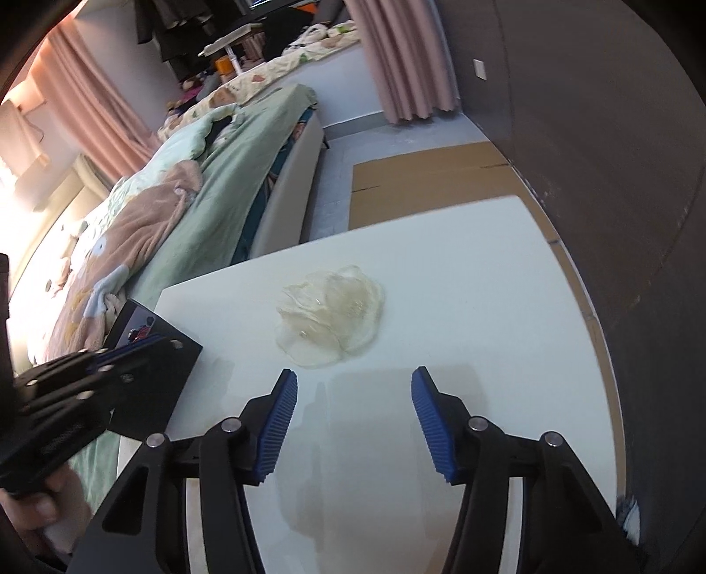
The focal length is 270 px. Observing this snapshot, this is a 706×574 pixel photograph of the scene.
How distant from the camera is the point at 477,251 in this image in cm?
18.2

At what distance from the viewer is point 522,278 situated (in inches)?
6.20

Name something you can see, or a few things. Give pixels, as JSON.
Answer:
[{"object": "dark wall", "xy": [618, 177]}]

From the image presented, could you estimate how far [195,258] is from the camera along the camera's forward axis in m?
0.408

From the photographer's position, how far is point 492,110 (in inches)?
32.27

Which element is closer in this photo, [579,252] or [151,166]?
[579,252]

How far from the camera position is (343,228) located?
961 mm

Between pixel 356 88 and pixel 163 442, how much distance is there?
1717 mm

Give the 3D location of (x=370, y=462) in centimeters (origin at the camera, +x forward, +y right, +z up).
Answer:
(13.5, 1.0, -9.0)

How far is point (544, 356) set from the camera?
5.00 inches

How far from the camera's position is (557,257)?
0.603 meters

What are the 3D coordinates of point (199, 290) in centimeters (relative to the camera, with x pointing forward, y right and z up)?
(28.1, -18.0, 1.4)

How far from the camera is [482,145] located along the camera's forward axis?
3.263 feet

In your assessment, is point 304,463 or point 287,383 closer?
point 287,383

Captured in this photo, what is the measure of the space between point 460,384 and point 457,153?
1191 mm

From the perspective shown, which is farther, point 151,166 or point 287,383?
point 151,166

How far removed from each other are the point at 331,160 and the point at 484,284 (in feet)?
4.580

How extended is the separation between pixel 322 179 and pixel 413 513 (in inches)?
52.84
